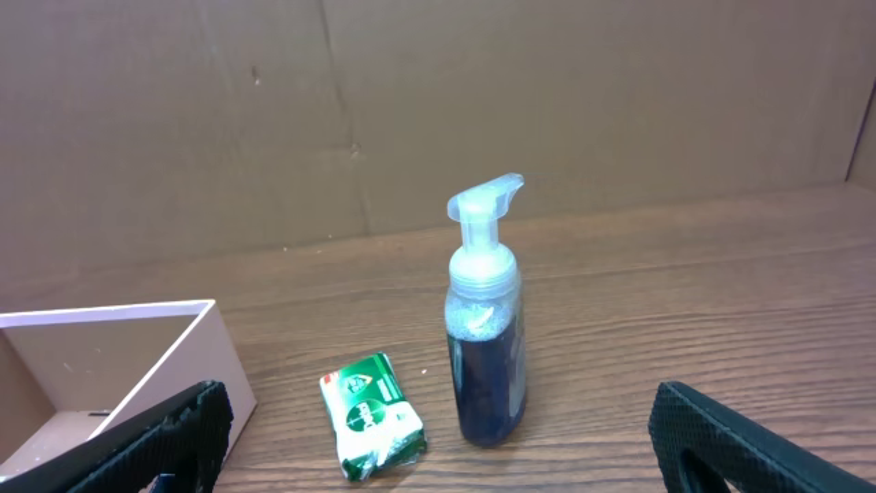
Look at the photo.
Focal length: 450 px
> How would you describe where the small green cardboard packet near (375, 419) is, relative to the fingers, on all three gripper axes in mm?
left: 40 millimeters, down: 160 millimeters and forward: 151 millimeters
> Compute the lateral displacement of the bottle near (485, 301) from the center of the fingertips. In mm, please.
right: 29 millimeters
> remaining TCP advance to the box near (96, 362) in mm?
207 millimeters
